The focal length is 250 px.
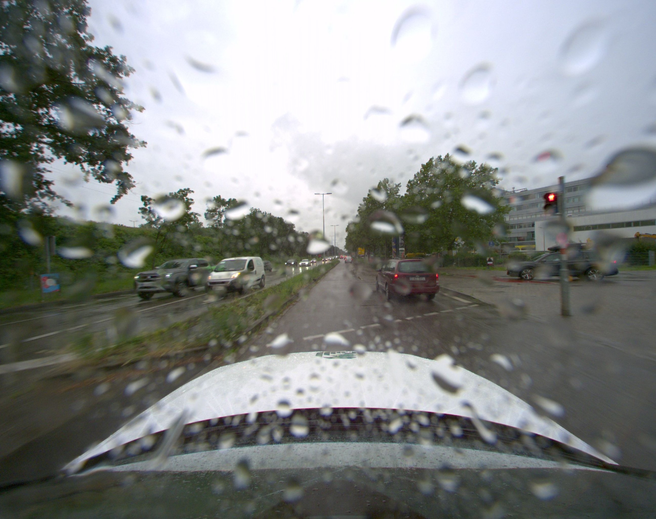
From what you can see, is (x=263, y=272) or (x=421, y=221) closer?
(x=263, y=272)

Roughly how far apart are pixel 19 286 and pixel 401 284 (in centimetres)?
2190

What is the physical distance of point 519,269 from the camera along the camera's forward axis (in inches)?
578

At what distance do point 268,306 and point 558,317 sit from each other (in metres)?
7.44

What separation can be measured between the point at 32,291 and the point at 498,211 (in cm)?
4226

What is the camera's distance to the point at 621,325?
5.24 metres

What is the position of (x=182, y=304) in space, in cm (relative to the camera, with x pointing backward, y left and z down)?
(-899, 550, 167)

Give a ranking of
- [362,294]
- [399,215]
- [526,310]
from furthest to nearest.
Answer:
[399,215] > [362,294] > [526,310]

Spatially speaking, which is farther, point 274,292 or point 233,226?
point 233,226

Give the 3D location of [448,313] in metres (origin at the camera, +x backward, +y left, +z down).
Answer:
(-6.89, -3.25, 1.54)

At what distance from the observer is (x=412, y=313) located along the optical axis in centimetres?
757

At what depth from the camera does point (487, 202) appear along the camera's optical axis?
31.3m

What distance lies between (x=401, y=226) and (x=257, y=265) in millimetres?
25302

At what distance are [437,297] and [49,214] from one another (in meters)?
20.3

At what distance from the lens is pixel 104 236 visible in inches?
1075

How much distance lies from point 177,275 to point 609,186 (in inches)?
4740

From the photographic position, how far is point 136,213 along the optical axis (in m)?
21.4

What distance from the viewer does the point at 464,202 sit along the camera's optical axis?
33182 mm

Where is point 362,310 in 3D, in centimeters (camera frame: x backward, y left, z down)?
(-701, -84, 147)

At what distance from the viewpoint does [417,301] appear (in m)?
7.62

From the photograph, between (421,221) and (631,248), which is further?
(421,221)

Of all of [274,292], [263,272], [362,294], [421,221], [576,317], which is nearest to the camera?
[576,317]

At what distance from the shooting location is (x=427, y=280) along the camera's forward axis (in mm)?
7717
